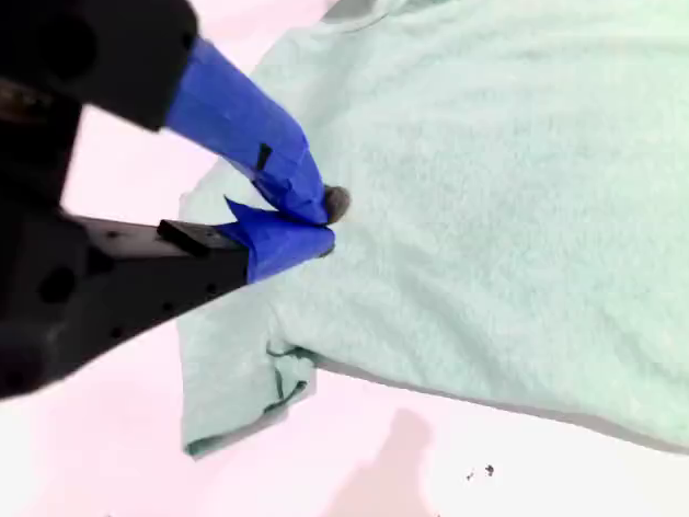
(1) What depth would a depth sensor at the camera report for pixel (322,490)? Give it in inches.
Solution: About 6.1 inches
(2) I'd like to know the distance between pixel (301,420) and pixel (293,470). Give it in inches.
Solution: About 0.7 inches
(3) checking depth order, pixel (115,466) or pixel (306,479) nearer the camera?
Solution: Pixel (306,479)
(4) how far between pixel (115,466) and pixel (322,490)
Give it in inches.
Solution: About 4.8 inches
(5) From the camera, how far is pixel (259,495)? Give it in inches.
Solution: About 6.5 inches
